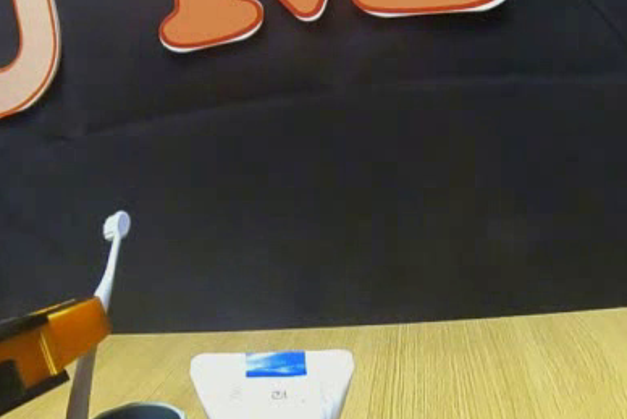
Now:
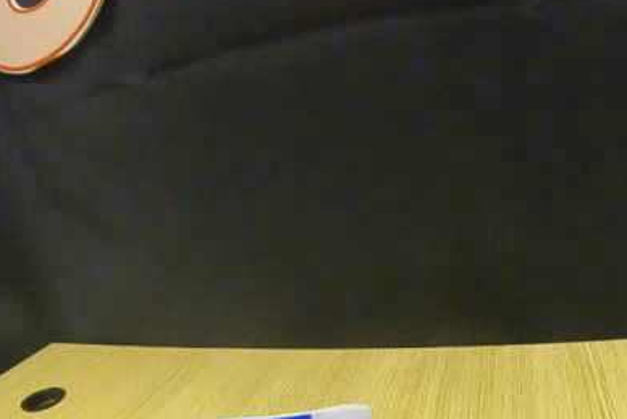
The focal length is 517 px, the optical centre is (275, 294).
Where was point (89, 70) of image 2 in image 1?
[41, 124]
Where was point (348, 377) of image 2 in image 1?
[224, 343]
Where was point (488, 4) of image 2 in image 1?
[314, 91]
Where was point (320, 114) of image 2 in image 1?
[203, 165]
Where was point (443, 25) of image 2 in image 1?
[283, 106]
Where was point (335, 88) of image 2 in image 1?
[212, 148]
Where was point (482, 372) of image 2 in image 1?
[315, 338]
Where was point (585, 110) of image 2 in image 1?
[378, 160]
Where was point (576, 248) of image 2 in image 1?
[377, 252]
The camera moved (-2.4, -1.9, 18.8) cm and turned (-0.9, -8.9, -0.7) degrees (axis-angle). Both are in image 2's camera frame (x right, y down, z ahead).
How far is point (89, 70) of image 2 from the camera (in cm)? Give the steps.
In image 1: (41, 124)
Lens distortion: too large to triangulate
Depth by eye ≈ 40.6 cm
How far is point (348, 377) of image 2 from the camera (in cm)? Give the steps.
In image 1: (224, 343)
Lens distortion: too large to triangulate
Depth by eye ≈ 39.6 cm
